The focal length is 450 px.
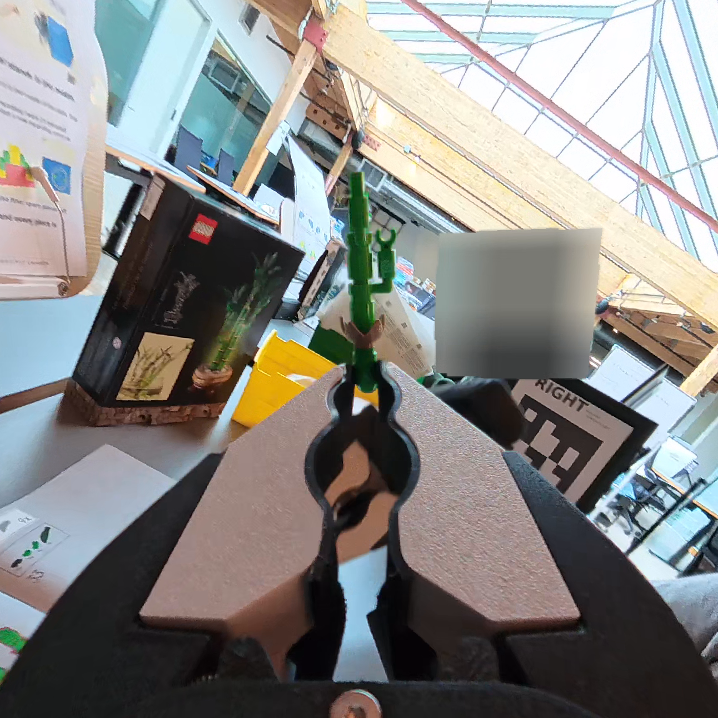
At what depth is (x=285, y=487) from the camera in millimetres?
85

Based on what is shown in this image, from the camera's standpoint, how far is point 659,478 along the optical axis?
4.352 m

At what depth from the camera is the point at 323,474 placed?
0.316 feet

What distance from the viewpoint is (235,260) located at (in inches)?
20.06

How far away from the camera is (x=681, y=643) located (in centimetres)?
5.6

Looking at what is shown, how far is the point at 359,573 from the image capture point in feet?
1.622

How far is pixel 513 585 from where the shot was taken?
6.4 centimetres

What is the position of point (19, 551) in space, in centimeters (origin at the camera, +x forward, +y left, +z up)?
(30.5, 23.7, -13.6)

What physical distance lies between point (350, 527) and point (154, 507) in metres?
0.217

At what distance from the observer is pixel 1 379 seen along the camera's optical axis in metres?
0.467

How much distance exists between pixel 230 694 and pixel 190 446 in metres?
0.532

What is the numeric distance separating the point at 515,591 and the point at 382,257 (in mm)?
97

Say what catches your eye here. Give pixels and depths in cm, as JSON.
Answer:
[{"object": "thin green bamboo sprig", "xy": [364, 272], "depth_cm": 13.4}]

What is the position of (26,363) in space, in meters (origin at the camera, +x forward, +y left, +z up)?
(0.517, 0.374, -0.009)
